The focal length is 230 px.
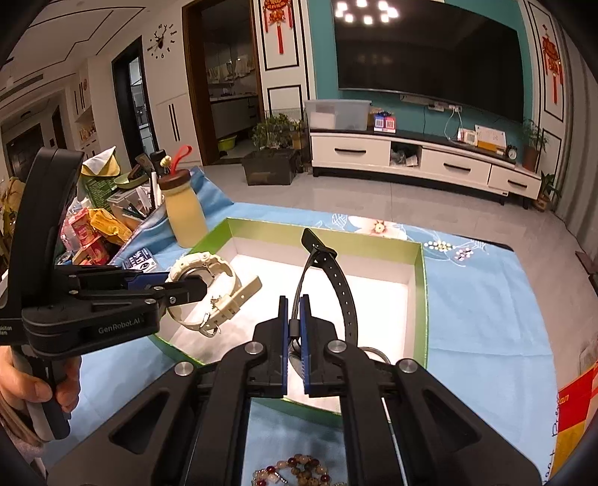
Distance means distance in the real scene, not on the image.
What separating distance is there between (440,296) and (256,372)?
0.946 ft

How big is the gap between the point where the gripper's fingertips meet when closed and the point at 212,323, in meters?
0.067

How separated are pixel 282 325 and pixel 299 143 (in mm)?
1892

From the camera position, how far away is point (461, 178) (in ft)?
4.404

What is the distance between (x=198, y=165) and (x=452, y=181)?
2675mm

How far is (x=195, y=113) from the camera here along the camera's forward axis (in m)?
2.095

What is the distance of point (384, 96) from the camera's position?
147.5cm

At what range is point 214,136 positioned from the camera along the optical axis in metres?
2.500

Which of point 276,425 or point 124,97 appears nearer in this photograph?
point 276,425

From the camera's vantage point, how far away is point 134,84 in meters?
2.388

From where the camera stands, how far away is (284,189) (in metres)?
1.680

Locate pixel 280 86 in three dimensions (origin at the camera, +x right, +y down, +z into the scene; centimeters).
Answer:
(-13.0, -137.3, 168.1)

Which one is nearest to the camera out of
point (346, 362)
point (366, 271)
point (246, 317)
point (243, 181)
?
point (346, 362)

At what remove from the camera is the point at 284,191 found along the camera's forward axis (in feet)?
5.384

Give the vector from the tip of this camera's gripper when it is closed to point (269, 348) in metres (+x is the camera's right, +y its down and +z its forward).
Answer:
(-0.011, 0.004, -0.048)

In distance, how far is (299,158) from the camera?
1.842 m

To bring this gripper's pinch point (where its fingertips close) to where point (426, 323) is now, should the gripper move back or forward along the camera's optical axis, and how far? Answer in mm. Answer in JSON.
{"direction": "forward", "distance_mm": 31}

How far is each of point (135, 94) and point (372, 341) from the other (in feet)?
14.590

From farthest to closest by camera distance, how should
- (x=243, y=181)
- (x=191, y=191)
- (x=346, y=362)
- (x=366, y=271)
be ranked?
(x=243, y=181) → (x=191, y=191) → (x=366, y=271) → (x=346, y=362)

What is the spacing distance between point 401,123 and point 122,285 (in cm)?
202.5

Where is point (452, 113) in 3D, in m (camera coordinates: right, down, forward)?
(1.267, -1.043, 1.306)

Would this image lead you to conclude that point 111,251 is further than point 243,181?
No

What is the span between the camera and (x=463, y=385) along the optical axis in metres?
0.160

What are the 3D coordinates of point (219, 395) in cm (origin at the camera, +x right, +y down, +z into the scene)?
(-2.1, 4.3, 5.2)

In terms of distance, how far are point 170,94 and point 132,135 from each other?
4.728ft

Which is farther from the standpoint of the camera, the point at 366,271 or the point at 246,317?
the point at 366,271

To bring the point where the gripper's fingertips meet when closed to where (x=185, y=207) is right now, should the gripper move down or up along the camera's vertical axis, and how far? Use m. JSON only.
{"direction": "up", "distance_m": 0.101}
